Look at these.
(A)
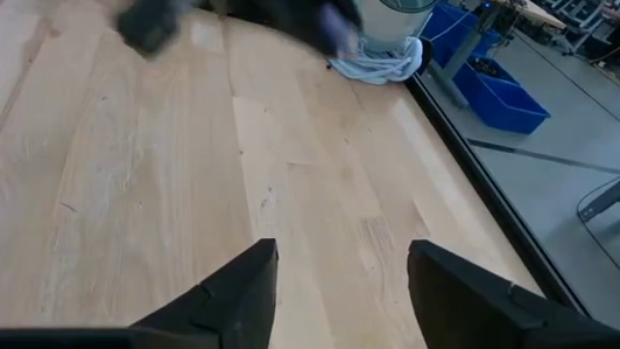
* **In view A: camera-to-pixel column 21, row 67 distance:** 33.9 centimetres
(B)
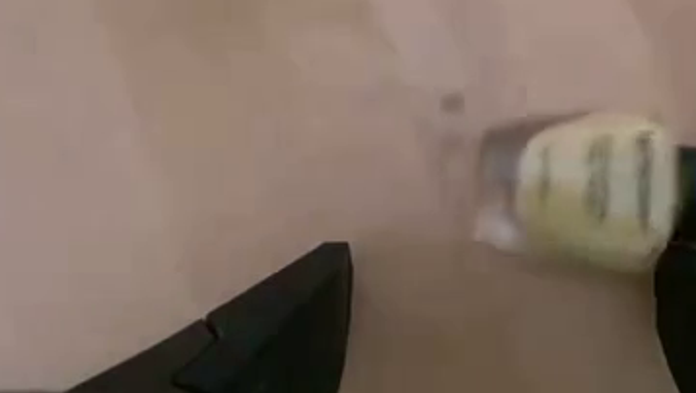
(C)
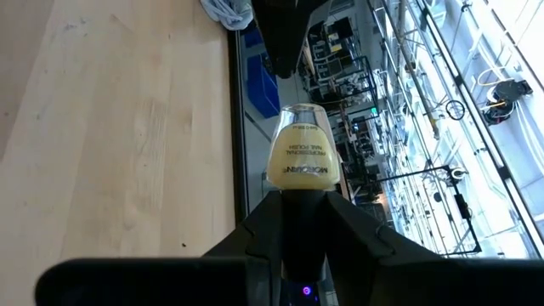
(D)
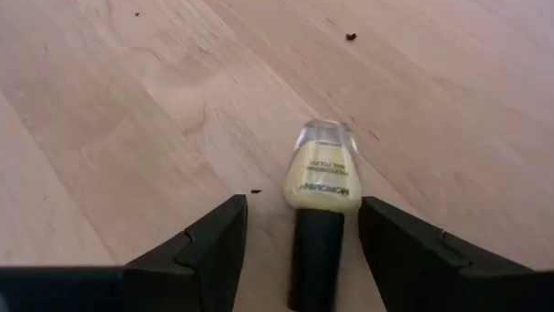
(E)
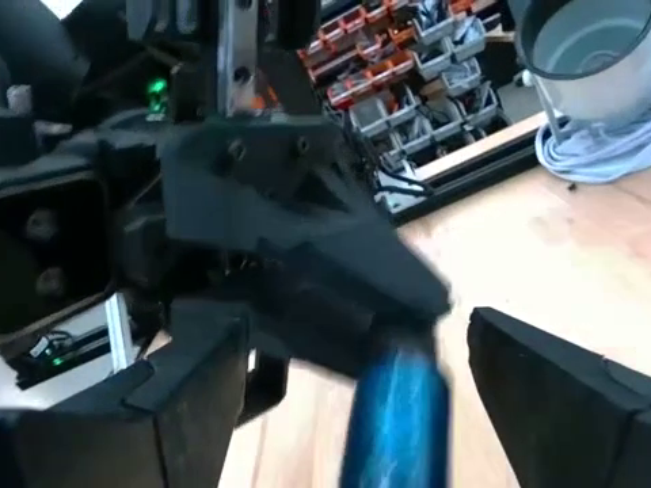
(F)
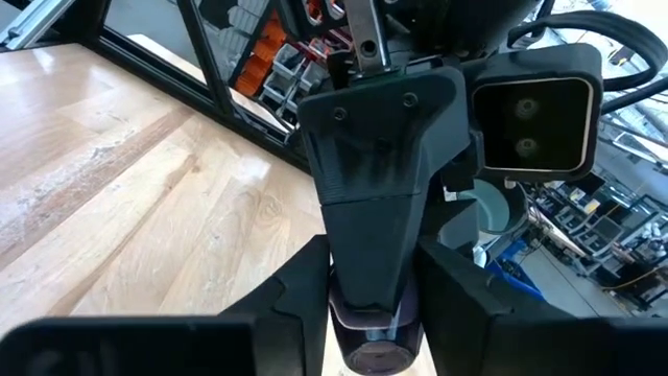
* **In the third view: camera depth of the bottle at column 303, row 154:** 9.9 centimetres
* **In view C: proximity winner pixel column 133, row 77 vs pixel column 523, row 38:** pixel column 133, row 77
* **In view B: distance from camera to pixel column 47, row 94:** 11.9 centimetres
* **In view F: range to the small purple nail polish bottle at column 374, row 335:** 8.3 centimetres
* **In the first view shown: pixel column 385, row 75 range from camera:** 58.5 centimetres
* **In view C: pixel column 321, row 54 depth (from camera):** 482.8 centimetres
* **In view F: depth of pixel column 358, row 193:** 9.9 centimetres
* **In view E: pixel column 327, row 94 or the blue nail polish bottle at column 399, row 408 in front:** the blue nail polish bottle at column 399, row 408
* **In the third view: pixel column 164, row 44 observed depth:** 37.0 centimetres
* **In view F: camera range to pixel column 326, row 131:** 11.7 centimetres
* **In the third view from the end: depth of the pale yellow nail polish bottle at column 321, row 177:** 9.4 centimetres
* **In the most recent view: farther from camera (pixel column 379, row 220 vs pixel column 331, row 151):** pixel column 331, row 151
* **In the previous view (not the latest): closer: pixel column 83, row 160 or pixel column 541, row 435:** pixel column 541, row 435
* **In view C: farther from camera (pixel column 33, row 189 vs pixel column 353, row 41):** pixel column 353, row 41
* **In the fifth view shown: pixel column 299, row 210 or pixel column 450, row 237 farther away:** pixel column 450, row 237
